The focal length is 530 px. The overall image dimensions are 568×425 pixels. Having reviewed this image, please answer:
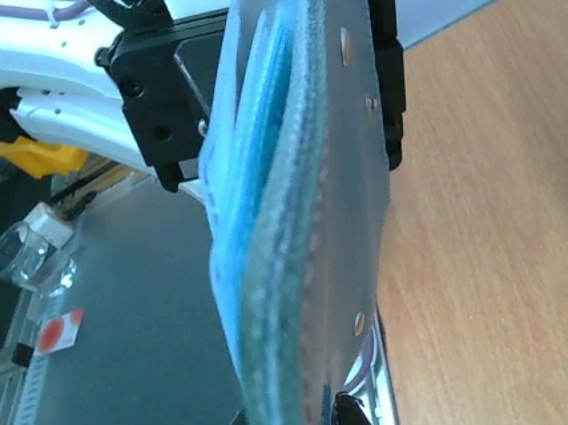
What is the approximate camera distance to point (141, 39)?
17.8cm

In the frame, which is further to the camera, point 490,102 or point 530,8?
point 530,8

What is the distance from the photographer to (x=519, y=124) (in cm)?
47.4

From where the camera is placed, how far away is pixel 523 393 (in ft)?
1.14

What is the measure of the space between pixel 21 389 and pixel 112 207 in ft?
0.96

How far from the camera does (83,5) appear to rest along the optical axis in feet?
1.13

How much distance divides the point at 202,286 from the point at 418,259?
0.849 ft

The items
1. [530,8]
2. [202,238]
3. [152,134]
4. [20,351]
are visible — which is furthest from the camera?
[20,351]

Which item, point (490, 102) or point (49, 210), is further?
point (49, 210)

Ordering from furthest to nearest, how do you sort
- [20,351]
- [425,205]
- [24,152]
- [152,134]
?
[24,152] > [20,351] > [425,205] > [152,134]

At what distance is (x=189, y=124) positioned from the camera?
19.4cm

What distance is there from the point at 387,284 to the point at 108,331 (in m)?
0.38

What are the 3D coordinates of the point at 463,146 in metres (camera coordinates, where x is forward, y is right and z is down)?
(0.498, 0.172, -0.063)

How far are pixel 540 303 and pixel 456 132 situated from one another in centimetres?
20.1

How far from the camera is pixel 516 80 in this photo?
505mm

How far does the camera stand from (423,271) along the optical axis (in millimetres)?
447

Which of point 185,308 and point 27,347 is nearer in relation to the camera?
point 185,308

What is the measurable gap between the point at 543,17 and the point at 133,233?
0.57 meters

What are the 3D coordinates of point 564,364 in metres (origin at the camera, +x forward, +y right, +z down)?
(0.343, 0.190, 0.103)

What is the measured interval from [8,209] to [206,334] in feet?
10.58

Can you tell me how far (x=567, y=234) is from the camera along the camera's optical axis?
392 mm

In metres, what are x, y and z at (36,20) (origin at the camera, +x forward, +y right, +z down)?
(0.360, -0.166, -0.129)

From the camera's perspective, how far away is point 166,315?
0.61m
